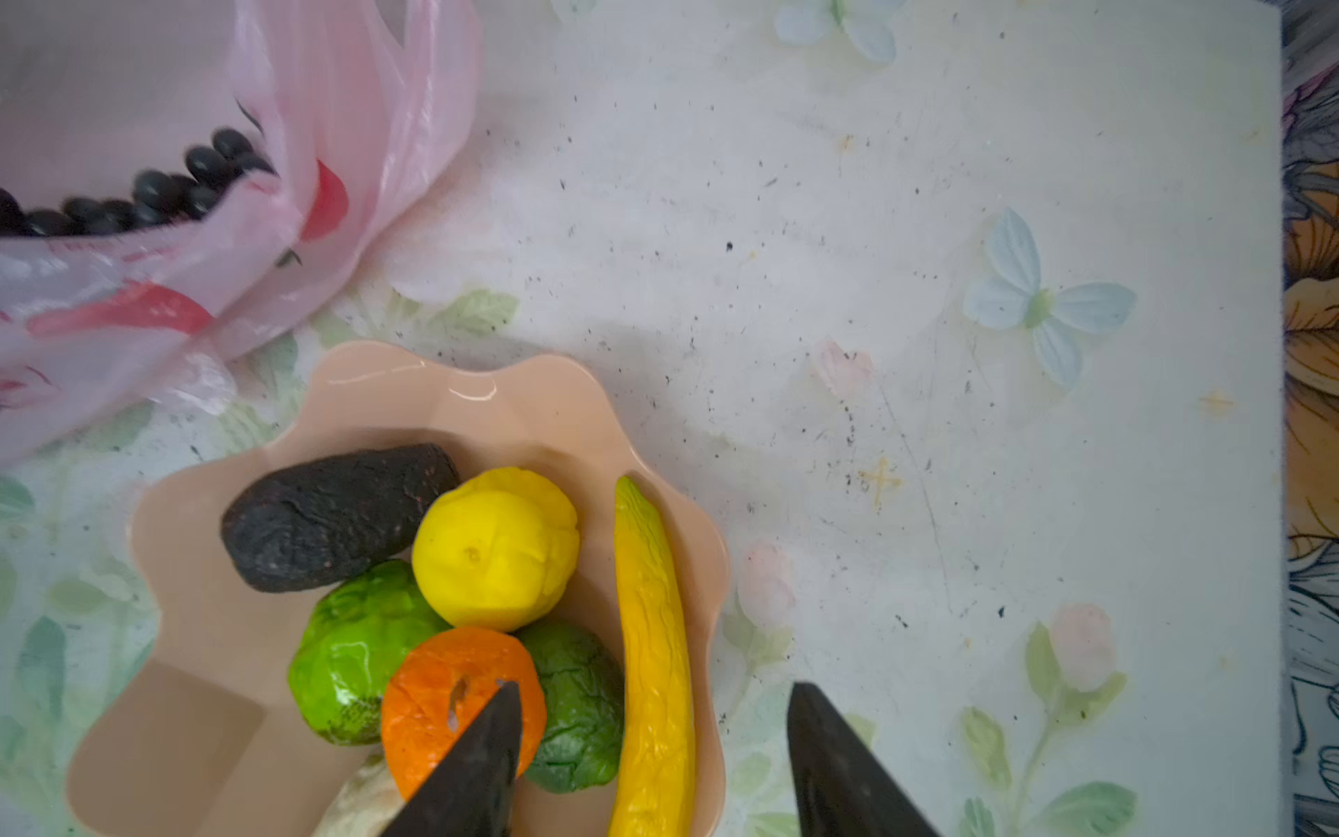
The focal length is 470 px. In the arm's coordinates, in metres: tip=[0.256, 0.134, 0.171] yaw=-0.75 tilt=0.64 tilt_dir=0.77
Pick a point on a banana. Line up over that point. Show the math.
Banana: pixel (653, 581)
Where the gripper would land: (642, 625)
Error right in the picture ≈ 0.004 m
Error up in the picture ≈ 0.015 m
Picture right, in the arm's axes = (cos(yaw), sin(yaw)) = (cos(-0.75), sin(-0.75)) = (0.732, -0.682)
Picture up, in the arm's axes = (-sin(yaw), cos(yaw)) = (0.682, 0.732)
Move = error right × picture right + error up × picture up = 0.004 × (0.732, -0.682) + 0.015 × (0.682, 0.732) = (0.013, 0.008) m
New position = tip + move = (0.256, 0.134) + (0.013, 0.008) = (0.269, 0.142) m
Length of the move = √(0.013² + 0.008²) = 0.015 m
Lined up before moving (within 0.02 m)? 0.015 < 0.02, so yes
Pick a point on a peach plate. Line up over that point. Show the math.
Peach plate: pixel (217, 723)
Where the gripper would land: (642, 625)
Error right in the picture ≈ -0.182 m
Error up in the picture ≈ -0.042 m
Picture right, in the arm's axes = (cos(yaw), sin(yaw)) = (cos(-0.75), sin(-0.75)) = (0.732, -0.682)
Picture up, in the arm's axes = (-sin(yaw), cos(yaw)) = (0.682, 0.732)
Move = error right × picture right + error up × picture up = -0.182 × (0.732, -0.682) + (-0.042) × (0.682, 0.732) = (-0.162, 0.093) m
New position = tip + move = (0.256, 0.134) + (-0.162, 0.093) = (0.094, 0.227) m
Length of the move = √((-0.162)² + 0.093²) = 0.187 m
Lined up before moving (within 0.02 m)? 0.187 ≥ 0.02, so no
